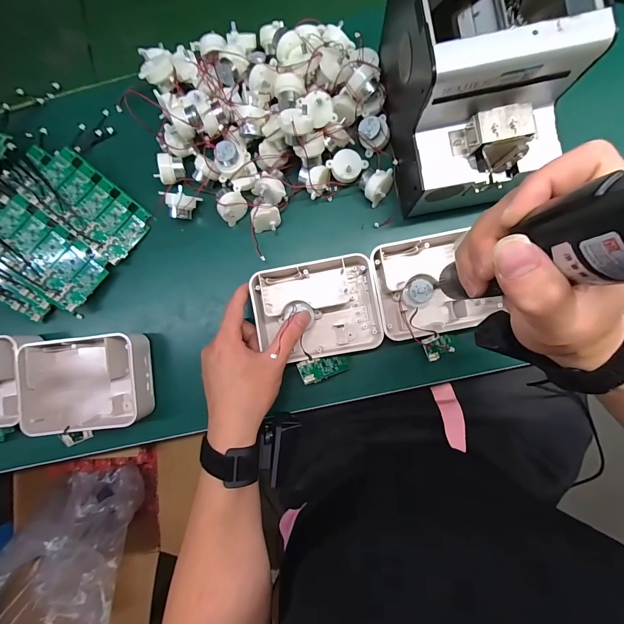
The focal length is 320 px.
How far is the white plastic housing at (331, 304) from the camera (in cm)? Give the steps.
Endpoints: (254, 320), (377, 298)
Actual size ≈ 13.6 cm
Size in pixels = √((377 − 254)² + (320 − 298)²) = 125 px
Distance from the camera = focal length × actual size / size in pixels = 320 × 13.6 / 125 = 34.8 cm
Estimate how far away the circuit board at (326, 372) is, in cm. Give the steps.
Endpoints: (299, 374), (349, 363)
Actual size ≈ 5.3 cm
Size in pixels = √((349 − 299)² + (374 − 363)²) = 51 px
Distance from the camera = focal length × actual size / size in pixels = 320 × 5.3 / 51 = 33.3 cm
